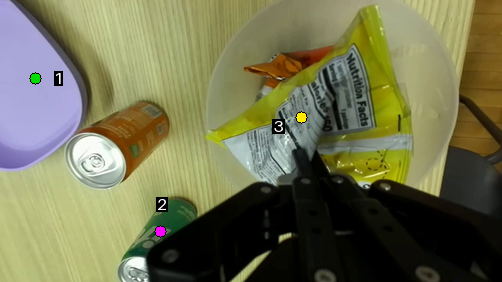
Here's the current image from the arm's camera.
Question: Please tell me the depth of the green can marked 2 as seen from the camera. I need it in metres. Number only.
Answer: 0.315

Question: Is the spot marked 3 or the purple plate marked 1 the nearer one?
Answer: spot marked 3

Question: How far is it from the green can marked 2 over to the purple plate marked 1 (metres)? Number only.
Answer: 0.227

